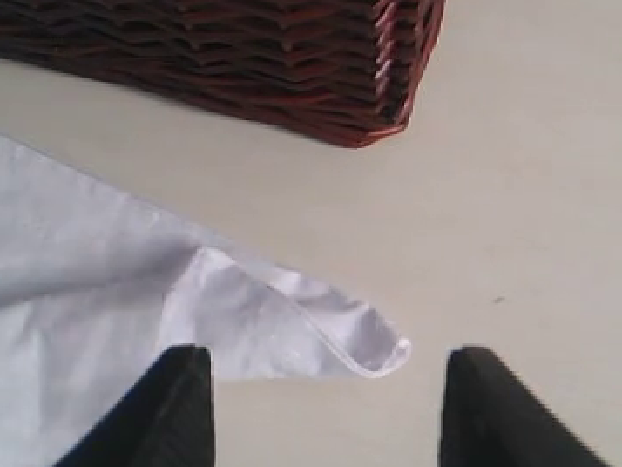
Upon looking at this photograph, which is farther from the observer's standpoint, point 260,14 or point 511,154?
point 511,154

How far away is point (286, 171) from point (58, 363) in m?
0.14

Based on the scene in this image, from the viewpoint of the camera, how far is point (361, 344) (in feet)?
1.29

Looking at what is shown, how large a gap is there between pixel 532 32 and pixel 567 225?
0.11m

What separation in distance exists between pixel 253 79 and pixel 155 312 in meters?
0.12

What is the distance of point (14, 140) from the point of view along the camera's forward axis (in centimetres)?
44.3

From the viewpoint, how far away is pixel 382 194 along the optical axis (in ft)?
1.37

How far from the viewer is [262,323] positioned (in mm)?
400

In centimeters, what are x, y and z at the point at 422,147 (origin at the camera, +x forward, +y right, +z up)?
(42.5, 5.6, 4.3)

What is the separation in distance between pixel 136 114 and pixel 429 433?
0.21 meters

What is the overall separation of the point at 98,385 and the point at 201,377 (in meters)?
0.30

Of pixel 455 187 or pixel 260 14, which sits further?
pixel 455 187

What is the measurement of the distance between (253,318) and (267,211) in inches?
2.09

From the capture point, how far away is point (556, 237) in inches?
15.89

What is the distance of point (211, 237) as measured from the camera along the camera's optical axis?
41.7 centimetres

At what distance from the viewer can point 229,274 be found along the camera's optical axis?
0.41 meters

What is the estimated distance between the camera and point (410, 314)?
0.40m

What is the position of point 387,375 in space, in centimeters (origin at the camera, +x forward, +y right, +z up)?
(38.8, 3.4, -6.3)

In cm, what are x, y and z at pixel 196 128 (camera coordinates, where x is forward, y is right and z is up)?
(43.8, -5.9, 5.4)

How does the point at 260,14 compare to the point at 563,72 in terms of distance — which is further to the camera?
the point at 563,72

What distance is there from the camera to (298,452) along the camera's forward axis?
14.96 inches
